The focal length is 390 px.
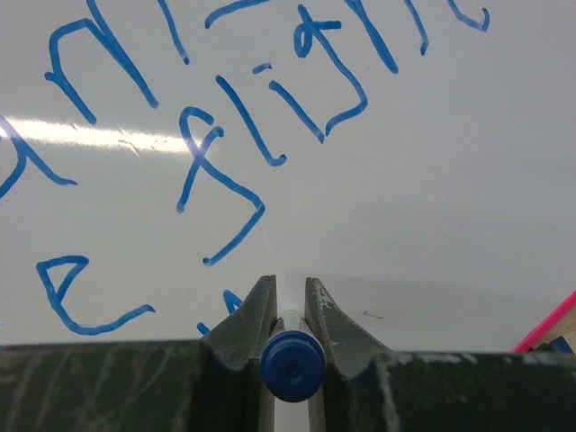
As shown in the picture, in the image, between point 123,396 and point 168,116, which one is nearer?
point 123,396

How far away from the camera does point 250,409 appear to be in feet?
0.198

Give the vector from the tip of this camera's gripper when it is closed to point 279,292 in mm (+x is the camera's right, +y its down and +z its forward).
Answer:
(-6, 7, 35)

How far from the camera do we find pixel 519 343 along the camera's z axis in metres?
0.189

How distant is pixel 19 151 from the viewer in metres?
0.170

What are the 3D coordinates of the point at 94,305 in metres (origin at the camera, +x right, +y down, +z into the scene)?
(-0.087, 0.040, 0.177)

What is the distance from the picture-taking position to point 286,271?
0.596 ft

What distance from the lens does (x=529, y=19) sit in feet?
0.608

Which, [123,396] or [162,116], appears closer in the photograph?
[123,396]

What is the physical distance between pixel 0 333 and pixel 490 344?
22.8 centimetres

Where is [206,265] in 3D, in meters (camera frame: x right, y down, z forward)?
(-0.037, 0.022, 0.179)

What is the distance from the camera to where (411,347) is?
189mm

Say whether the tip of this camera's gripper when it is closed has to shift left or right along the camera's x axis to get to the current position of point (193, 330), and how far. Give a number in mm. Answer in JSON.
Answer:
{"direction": "left", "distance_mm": 45}

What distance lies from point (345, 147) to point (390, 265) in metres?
0.060

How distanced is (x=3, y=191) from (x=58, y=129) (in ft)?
0.119

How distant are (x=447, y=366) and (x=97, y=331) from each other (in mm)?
180

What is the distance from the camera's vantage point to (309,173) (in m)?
0.180

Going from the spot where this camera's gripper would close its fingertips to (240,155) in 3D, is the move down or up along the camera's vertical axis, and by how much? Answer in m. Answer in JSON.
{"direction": "up", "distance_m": 0.055}

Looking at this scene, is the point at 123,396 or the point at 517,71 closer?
the point at 123,396

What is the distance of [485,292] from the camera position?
0.189 meters

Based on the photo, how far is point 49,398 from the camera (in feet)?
0.105

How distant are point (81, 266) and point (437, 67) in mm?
187

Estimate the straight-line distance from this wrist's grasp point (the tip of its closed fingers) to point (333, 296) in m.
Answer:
0.044

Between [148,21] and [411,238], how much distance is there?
0.154 meters

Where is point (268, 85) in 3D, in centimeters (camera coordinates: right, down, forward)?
(-0.9, -5.8, 17.6)
